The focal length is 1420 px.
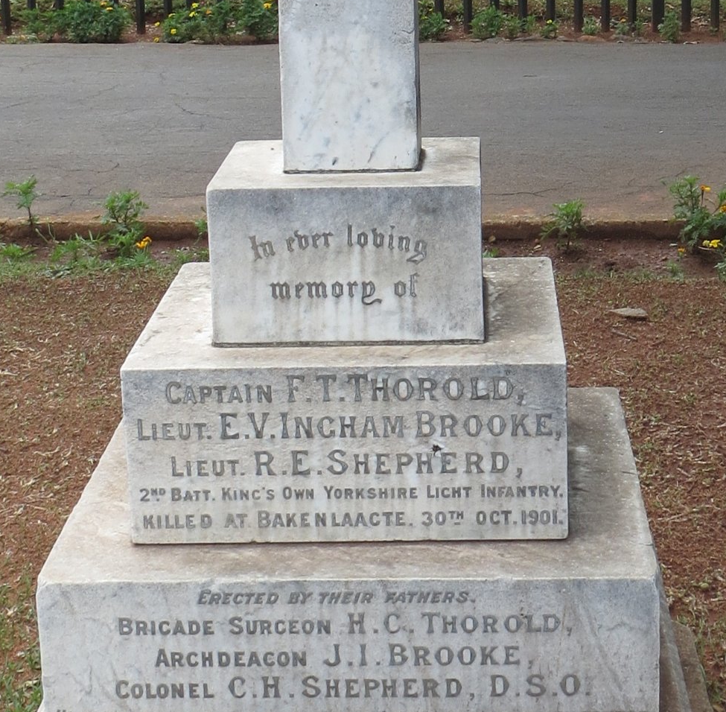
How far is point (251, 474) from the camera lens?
2.60 meters

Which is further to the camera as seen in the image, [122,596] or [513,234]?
[513,234]

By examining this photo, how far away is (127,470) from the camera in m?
2.67

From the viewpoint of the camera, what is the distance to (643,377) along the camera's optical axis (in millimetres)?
4763

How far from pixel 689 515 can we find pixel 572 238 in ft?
7.84

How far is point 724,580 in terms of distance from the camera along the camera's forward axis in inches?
140

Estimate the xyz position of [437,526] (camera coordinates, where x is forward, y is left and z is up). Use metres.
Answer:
(2.61, -0.14, -0.31)

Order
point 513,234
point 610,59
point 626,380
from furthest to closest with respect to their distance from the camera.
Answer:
point 610,59, point 513,234, point 626,380

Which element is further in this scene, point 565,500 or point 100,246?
point 100,246

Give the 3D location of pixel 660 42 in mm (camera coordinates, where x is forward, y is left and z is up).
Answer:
(11390, -2391, 2520)

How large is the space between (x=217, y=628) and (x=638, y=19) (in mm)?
10401

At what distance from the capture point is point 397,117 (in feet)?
8.67

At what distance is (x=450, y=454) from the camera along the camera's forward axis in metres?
2.56

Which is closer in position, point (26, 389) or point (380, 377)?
point (380, 377)

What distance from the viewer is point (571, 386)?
454 cm

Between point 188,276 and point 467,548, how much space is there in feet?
3.22

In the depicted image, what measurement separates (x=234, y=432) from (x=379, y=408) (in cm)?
27

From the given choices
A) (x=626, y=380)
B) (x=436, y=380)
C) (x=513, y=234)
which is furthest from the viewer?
(x=513, y=234)

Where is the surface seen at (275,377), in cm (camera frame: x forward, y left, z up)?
(254, 16, -4)

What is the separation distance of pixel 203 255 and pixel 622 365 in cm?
206

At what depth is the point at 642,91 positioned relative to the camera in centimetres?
915

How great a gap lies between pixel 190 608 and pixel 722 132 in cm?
604

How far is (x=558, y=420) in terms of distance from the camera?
8.36ft
